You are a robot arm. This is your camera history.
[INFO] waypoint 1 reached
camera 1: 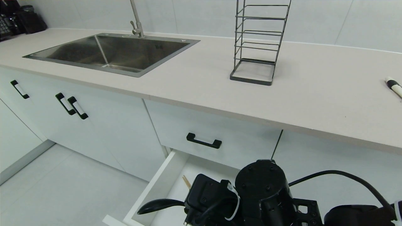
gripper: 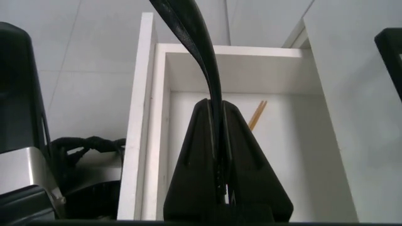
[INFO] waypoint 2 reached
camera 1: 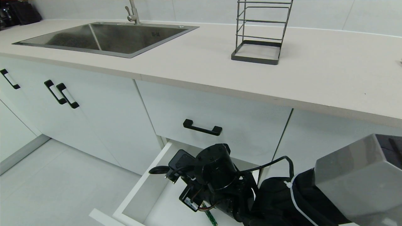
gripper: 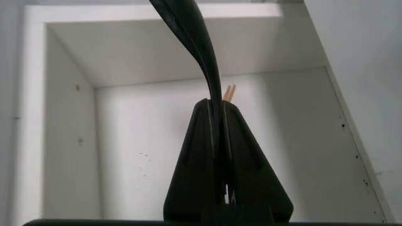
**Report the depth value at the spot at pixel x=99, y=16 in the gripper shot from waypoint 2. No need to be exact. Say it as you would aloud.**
one hundred eighty-four millimetres

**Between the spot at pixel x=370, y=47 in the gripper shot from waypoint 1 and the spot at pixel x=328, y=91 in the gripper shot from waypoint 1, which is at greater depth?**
the spot at pixel x=328, y=91 in the gripper shot from waypoint 1

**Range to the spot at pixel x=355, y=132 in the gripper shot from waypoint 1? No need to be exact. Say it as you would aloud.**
two hundred five millimetres

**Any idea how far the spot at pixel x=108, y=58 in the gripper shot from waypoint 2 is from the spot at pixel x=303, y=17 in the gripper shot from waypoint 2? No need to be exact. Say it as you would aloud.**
two hundred thirty millimetres

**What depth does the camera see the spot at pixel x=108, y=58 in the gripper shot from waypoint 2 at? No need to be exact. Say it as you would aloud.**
two hundred thirty-eight millimetres

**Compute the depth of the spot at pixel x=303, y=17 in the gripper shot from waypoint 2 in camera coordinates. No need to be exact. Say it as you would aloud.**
two hundred thirty-one millimetres

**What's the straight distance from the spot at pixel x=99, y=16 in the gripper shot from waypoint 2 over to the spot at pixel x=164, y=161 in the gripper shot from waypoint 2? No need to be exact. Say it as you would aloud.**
one hundred eighty-five millimetres

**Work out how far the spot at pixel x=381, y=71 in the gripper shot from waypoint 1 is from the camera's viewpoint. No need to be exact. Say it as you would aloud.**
one hundred seventy-nine millimetres

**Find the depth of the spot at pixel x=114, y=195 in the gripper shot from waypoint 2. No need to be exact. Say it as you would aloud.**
two hundred sixty-three millimetres

